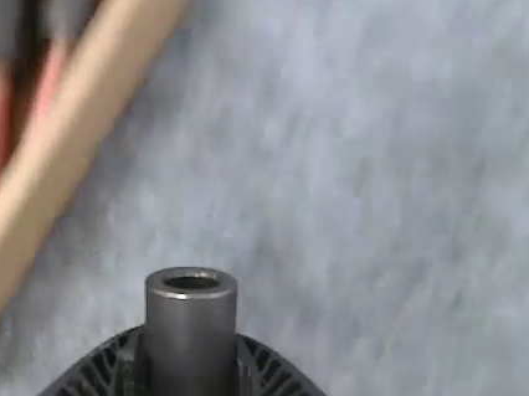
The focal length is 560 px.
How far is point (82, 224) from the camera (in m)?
0.15
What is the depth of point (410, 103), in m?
0.17
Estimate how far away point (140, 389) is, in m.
0.11
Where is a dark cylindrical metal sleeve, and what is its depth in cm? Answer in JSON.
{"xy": [190, 322], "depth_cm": 10.9}
